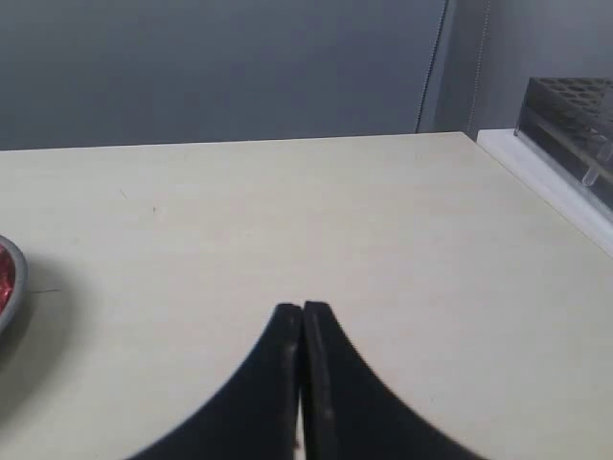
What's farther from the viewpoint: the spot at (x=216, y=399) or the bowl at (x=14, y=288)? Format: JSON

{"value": "bowl at (x=14, y=288)"}

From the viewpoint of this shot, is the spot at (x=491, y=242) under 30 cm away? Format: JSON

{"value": false}

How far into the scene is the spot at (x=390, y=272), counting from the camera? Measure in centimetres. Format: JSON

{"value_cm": 43.3}

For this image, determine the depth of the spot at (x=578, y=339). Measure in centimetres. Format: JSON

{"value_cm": 37.1}

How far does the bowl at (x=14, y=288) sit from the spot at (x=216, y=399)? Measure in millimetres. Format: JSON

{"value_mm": 336}

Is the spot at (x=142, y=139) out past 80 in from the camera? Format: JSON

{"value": false}

